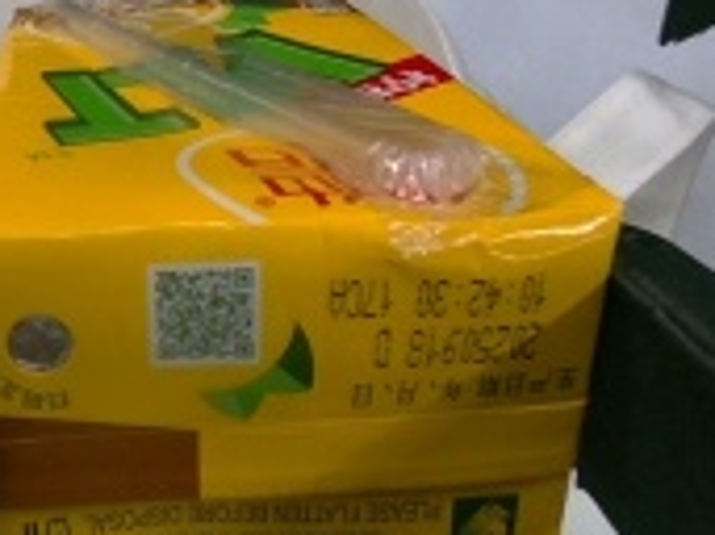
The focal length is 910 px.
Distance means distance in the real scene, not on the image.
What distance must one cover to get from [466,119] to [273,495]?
4.4 centimetres

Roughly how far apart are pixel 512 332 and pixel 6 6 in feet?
0.68

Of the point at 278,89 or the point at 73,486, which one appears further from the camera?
the point at 278,89

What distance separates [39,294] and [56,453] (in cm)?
1.6

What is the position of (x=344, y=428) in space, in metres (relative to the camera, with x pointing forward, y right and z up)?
(0.084, -0.002, -0.014)

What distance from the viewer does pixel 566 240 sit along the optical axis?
8.0 centimetres

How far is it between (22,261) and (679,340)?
52 millimetres

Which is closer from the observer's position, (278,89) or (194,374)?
(194,374)

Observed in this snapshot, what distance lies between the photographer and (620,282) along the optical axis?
0.08 metres

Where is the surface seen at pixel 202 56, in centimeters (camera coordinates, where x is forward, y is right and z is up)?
(12.1, -2.1, 2.9)

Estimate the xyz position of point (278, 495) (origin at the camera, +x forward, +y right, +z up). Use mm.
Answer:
(86, -8, -21)

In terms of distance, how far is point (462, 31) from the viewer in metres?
0.39

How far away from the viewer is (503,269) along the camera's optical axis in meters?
0.08

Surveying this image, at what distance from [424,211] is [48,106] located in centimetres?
4.5

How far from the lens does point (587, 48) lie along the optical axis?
41.1 centimetres

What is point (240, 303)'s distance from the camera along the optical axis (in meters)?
0.08

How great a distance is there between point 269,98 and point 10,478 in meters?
0.05

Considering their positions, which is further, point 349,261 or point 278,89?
point 278,89

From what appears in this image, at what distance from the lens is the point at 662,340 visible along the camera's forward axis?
79mm

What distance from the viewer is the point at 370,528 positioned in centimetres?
9.0

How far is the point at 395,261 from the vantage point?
0.08 metres
